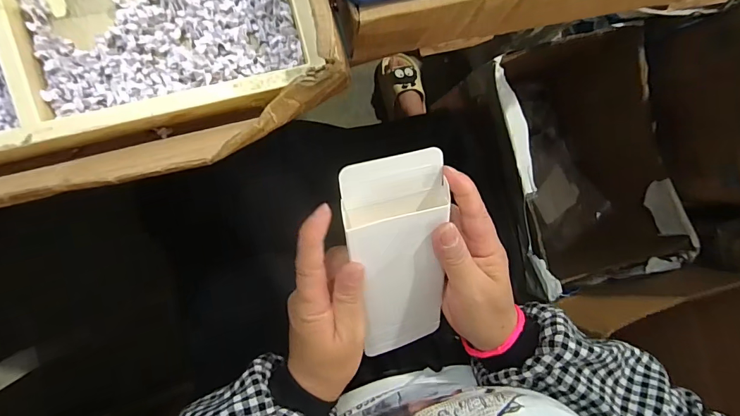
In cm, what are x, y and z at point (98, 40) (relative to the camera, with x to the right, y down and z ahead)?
(-15.6, -9.6, 23.2)

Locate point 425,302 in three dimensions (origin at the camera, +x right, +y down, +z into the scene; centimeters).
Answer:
(4.4, 7.5, 32.3)

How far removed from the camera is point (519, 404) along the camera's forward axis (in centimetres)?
24.2

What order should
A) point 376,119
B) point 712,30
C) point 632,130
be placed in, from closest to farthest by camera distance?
point 712,30, point 632,130, point 376,119

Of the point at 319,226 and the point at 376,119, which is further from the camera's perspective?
the point at 376,119

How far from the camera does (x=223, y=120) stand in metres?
0.258

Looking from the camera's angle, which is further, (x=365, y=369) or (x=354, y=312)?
(x=365, y=369)

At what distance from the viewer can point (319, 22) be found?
20.9cm

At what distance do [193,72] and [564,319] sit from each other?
30.8 cm

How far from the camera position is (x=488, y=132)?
757 mm

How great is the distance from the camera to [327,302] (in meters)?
0.269

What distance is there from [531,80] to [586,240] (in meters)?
0.398

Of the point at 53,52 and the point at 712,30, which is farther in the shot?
the point at 712,30

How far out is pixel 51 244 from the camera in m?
1.033

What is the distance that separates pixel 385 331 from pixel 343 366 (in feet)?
0.174

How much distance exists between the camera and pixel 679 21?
27.02 inches

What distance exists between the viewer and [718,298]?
0.672 meters

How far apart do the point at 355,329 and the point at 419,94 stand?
0.794 meters

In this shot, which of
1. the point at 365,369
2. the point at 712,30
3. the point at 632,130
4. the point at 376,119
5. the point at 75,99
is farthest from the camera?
the point at 376,119

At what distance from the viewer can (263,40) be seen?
0.246 meters

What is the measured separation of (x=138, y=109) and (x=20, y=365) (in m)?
0.387

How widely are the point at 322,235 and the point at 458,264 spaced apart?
0.095 meters

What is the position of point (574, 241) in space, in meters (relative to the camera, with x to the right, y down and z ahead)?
(0.419, 0.068, 0.826)
